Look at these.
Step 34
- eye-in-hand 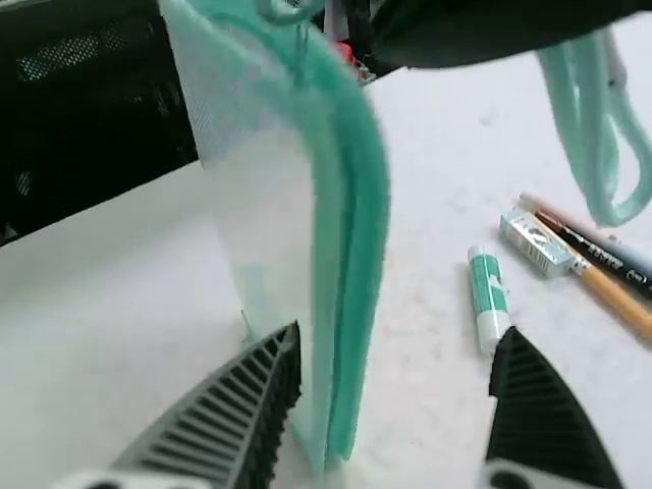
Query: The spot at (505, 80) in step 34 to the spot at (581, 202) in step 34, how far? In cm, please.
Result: 21.6 cm
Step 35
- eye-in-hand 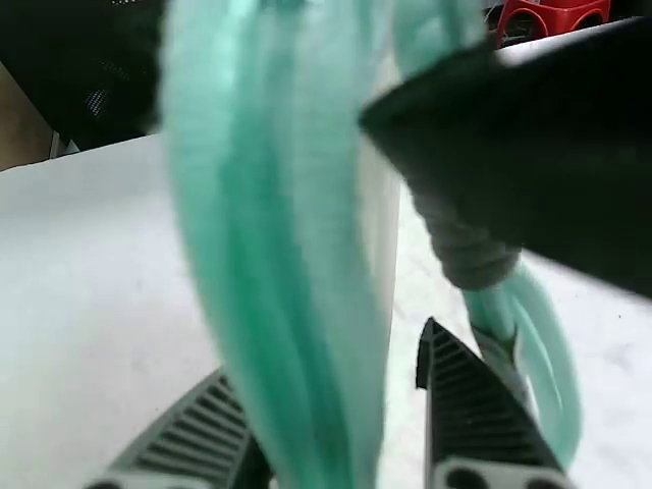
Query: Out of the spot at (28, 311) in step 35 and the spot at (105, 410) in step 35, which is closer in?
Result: The spot at (105, 410) in step 35
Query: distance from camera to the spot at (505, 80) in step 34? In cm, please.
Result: 52.2 cm
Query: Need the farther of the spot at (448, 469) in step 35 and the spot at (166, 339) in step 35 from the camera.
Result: The spot at (166, 339) in step 35
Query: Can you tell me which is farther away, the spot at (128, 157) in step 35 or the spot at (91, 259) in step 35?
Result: The spot at (128, 157) in step 35
